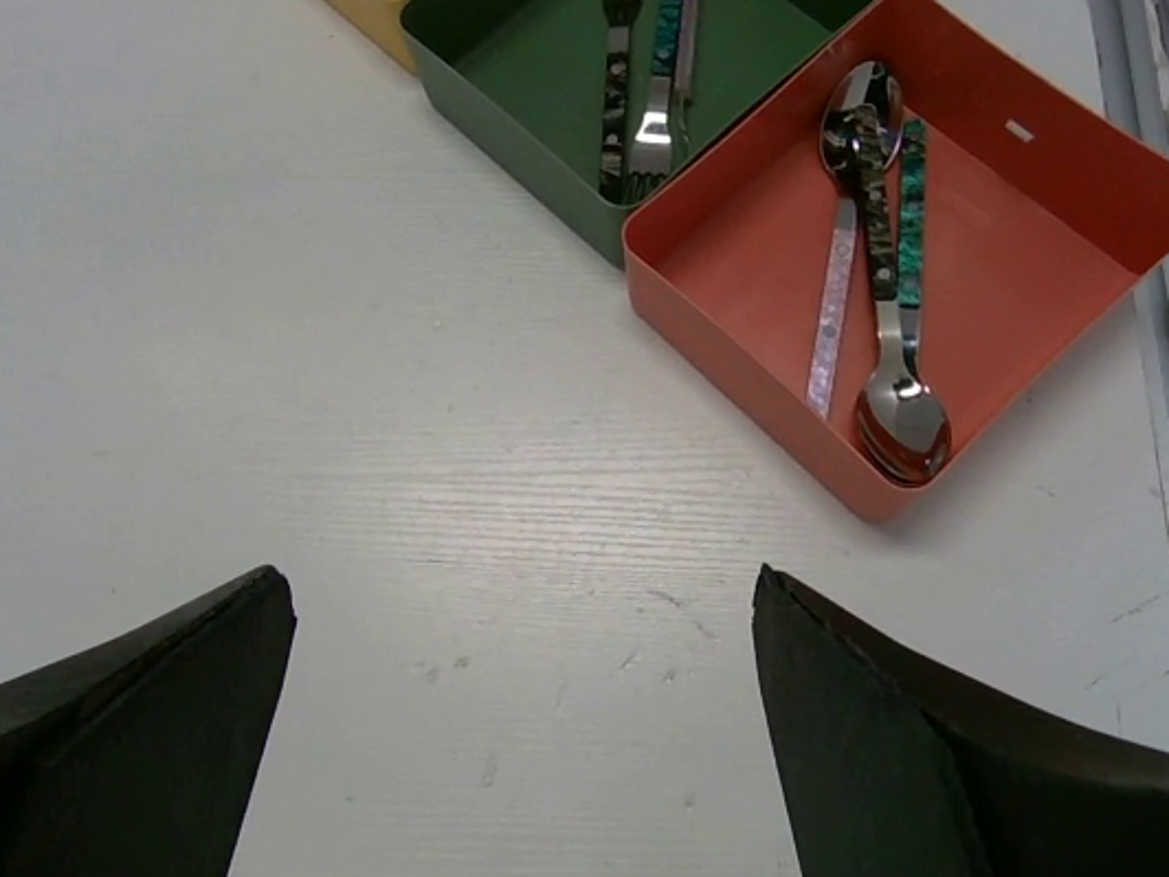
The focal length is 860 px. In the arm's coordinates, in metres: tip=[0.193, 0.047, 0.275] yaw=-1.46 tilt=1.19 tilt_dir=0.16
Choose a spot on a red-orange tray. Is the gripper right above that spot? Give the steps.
Red-orange tray: at (1051, 209)
Going straight down, the gripper lands at: (613, 697)
Gap right in the image ≈ 0.229 m
Gap up in the image ≈ 0.244 m
Image right, in the arm's axes = (cos(yaw), sin(yaw)) = (cos(-1.46), sin(-1.46)) = (0.111, -0.994)
Image up, in the arm's axes = (-sin(yaw), cos(yaw)) = (0.994, 0.111)
Move = gap right × image right + gap up × image up = 0.229 × (0.111, -0.994) + 0.244 × (0.994, 0.111) = (0.268, -0.201) m
Target = tip + move = (0.193, 0.047) + (0.268, -0.201) = (0.461, -0.154) m
Distance to move = √(0.268² + (-0.201)²) = 0.335 m
Lined up (within 0.02 m)? 0.335 ≥ 0.02, so no
